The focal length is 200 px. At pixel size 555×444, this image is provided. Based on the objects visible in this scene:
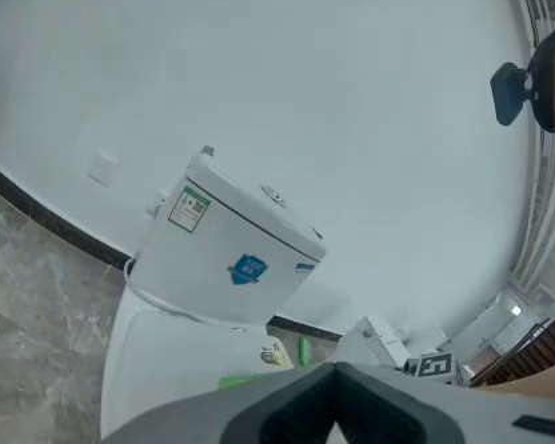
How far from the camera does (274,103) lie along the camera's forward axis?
0.69m

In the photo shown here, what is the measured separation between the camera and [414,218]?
1.06m

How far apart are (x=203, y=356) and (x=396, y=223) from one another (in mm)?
1142

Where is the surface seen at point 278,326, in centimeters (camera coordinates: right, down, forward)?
(-2.3, 69.2, 125.7)

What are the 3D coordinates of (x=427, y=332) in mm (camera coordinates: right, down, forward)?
(1629, 1216, 1592)

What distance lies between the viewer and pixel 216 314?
0.45 meters

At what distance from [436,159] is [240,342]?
4.086ft

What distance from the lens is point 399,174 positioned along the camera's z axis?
0.90 metres

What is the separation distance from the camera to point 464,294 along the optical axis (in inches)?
73.12

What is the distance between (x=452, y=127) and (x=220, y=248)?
1261 millimetres

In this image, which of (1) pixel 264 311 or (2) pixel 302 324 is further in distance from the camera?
(2) pixel 302 324

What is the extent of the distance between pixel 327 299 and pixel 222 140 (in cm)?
106.5

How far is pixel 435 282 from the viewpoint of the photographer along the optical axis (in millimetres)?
1469

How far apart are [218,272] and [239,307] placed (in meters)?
0.12

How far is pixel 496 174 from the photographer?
102.2cm

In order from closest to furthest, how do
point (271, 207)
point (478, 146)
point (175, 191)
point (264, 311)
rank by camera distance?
1. point (175, 191)
2. point (271, 207)
3. point (264, 311)
4. point (478, 146)

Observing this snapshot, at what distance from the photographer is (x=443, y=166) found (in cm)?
92.3

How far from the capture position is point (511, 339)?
7.445 feet

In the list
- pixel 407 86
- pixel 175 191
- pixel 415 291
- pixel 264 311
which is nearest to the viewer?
pixel 175 191

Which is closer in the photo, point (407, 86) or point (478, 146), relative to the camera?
point (407, 86)

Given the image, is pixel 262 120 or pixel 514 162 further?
pixel 514 162

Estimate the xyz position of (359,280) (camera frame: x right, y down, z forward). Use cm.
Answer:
(53.4, 38.5, 121.3)

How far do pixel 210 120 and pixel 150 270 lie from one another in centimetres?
53.5
